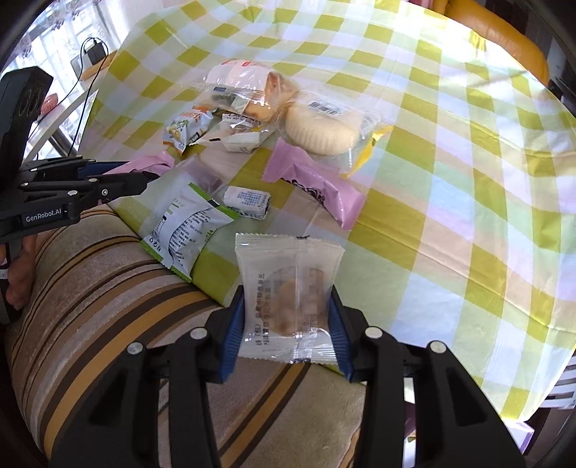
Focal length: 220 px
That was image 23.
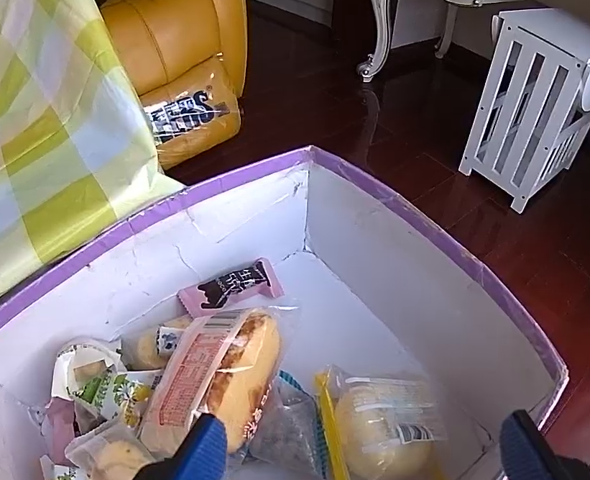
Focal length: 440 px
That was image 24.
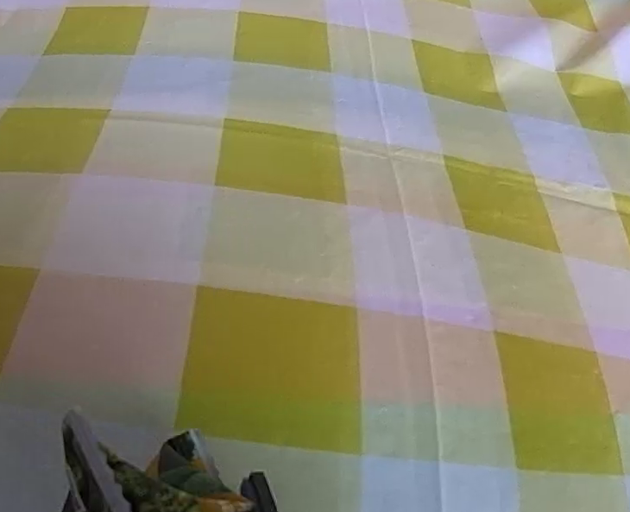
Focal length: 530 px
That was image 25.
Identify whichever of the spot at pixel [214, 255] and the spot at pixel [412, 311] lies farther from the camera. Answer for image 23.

spot at pixel [214, 255]

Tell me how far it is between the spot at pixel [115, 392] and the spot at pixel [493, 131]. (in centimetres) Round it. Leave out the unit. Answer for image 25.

25

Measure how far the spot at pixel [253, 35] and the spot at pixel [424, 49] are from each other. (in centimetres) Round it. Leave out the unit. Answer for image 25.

11

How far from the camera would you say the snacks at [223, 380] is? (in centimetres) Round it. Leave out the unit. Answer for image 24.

25

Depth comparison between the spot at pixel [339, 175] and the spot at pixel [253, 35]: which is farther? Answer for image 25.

spot at pixel [253, 35]

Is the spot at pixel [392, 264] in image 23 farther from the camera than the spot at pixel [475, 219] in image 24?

nope

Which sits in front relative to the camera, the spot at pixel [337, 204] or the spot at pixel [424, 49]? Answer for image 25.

spot at pixel [337, 204]

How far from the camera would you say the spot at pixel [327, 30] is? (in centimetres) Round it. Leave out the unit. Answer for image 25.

32

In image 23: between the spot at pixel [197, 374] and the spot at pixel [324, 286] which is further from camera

spot at pixel [324, 286]

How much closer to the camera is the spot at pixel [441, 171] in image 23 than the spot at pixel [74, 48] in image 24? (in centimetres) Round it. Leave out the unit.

11

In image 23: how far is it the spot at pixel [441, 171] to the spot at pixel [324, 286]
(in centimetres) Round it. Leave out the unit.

19

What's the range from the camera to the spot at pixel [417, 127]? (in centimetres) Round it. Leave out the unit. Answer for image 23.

22

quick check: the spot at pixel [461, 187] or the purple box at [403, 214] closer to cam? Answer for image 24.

purple box at [403, 214]

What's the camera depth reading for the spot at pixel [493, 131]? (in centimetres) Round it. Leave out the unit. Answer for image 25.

30

